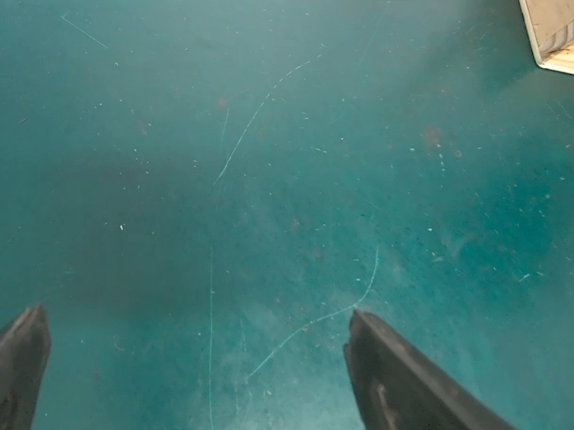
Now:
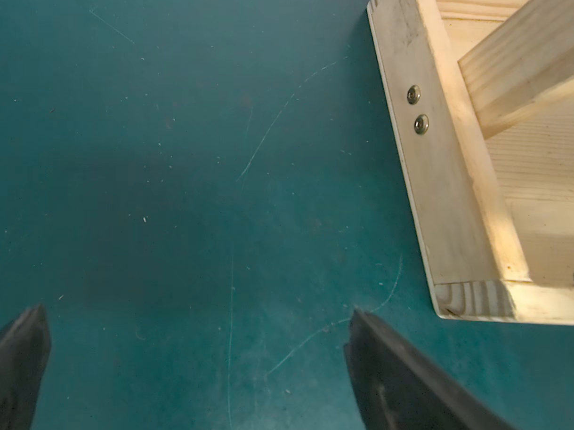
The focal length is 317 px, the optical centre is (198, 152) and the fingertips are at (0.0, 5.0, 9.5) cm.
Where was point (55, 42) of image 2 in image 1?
[26, 50]
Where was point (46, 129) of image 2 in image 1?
[18, 139]
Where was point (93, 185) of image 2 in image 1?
[68, 194]
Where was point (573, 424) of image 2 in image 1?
[544, 405]
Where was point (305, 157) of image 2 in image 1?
[281, 157]
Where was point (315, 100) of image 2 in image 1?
[290, 99]
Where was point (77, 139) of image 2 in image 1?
[50, 148]
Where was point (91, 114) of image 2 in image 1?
[64, 122]
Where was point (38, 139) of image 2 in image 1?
[10, 150]
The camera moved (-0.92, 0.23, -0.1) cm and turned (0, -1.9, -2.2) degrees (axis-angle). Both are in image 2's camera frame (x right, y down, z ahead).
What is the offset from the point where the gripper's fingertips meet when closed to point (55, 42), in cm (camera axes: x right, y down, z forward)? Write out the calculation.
Match in image 1: (26, 50)
Lens distortion: small
With the camera's turn undone = (26, 50) rotated by (0, 1.9, 2.2) degrees = (43, 46)
Shift in x = 43 − 55 = -12 px
Pixels from centre = 43 − 198 = -155 px
Depth = (focal length × move right − pixels from centre × move ahead) ÷ shift = (317 × (-0.92) − (-155) × (-0.1)) ÷ (-12) = (-291.64 − 15.5) ÷ (-12) = -307.14 ÷ (-12) = 25.6 cm
Right of the camera ≈ -11.6 cm
Down from the camera ≈ -8.3 cm
From the fingertips = (right, down, depth) − fingertips = (-11.6, -8.3, 25.6) − (0.0, 5.0, 9.5) = (-11.6, -13.3, 16.1) cm
Between the fingers? no
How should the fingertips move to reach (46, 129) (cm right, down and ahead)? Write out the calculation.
Match in image 1: (18, 139)
Lens distortion: small
With the camera's turn undone = (18, 139) rotated by (0, 1.9, 2.2) degrees = (32, 133)
Shift in x = 32 − 46 = -14 px
Pixels from centre = 32 − 198 = -166 px
Depth = (focal length × move right − pixels from centre × move ahead) ÷ shift = (317 × (-0.92) − (-166) × (-0.1)) ÷ (-14) = (-291.64 − 16.6) ÷ (-14) = -308.24 ÷ (-14) = 22.0 cm
Right of the camera = (x − centre x) × depth ÷ focal length = (46 − 198) × 22.0 ÷ 317 = -10.5 cm
Down from the camera = (y − centre y) × depth ÷ focal length = (129 − 152) × 22.0 ÷ 317 = -1.6 cm
From the fingertips = (right, down, depth) − fingertips = (-10.5, -1.6, 22.0) − (0.0, 5.0, 9.5) = (-10.5, -6.6, 12.5) cm
Between the fingers? no
